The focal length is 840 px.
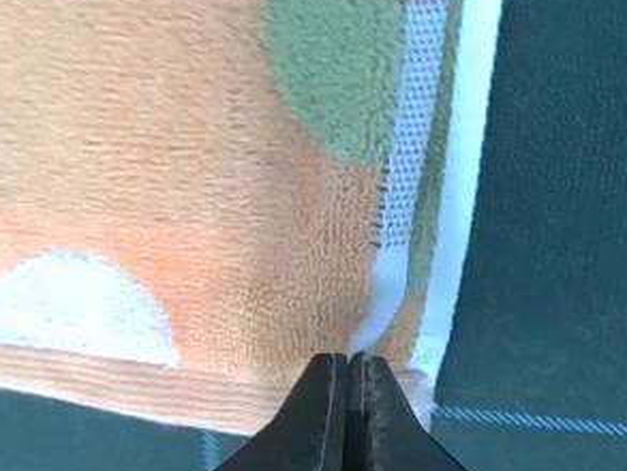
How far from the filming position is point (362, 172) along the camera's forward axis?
146 millimetres

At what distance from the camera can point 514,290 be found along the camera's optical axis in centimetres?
15.5

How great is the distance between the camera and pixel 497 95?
0.464 ft

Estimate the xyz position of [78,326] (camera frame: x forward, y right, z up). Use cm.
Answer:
(17.0, -4.7, -1.8)

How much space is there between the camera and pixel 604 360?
0.517 feet

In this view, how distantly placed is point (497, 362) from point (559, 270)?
0.023 m

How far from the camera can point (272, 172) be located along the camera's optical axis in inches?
5.86

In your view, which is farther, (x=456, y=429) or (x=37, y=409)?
(x=37, y=409)

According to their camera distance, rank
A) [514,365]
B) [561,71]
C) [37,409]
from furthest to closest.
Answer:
[37,409] → [514,365] → [561,71]

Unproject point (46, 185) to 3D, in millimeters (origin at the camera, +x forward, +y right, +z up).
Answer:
(158, -49, 9)

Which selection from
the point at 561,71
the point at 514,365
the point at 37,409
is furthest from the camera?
the point at 37,409

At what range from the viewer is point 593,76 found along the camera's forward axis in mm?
137

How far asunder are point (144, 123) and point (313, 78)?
0.103 ft

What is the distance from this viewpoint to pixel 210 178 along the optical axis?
0.152m

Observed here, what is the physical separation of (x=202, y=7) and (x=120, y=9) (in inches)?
0.55

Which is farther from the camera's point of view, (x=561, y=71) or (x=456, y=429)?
(x=456, y=429)

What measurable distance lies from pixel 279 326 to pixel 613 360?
6.5 cm

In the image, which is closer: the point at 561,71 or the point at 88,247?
the point at 561,71

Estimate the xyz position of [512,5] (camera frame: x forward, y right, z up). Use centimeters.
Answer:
(13.5, 3.2, 3.7)

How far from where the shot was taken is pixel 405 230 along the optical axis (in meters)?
0.149

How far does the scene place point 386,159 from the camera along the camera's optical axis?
14.4 cm

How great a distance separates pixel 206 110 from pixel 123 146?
0.057 ft

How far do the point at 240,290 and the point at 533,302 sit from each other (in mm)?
55
